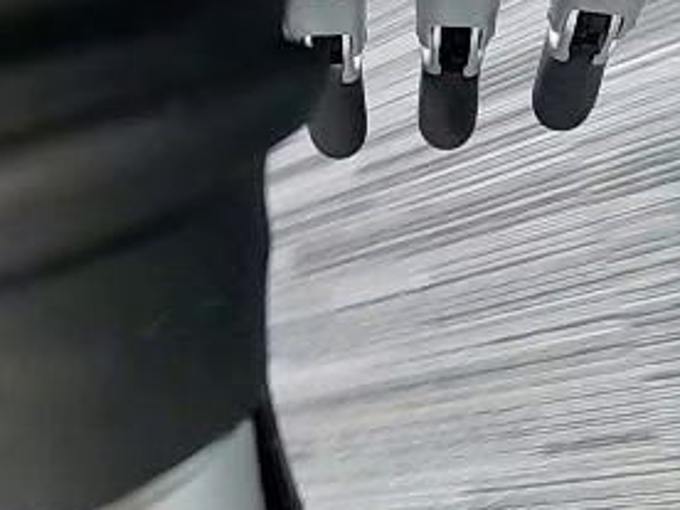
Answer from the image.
Prompt: Say the depth of the spot at pixel [341, 444]. Answer in inches. Leave out the unit.
Response: 29.5

Prompt: Say the depth of the spot at pixel [636, 230]. Answer in inches. Leave out the unit.
Response: 22.4

Prompt: Say the depth of the spot at pixel [634, 506]. Answer in inches. Leave out the unit.
Response: 22.9

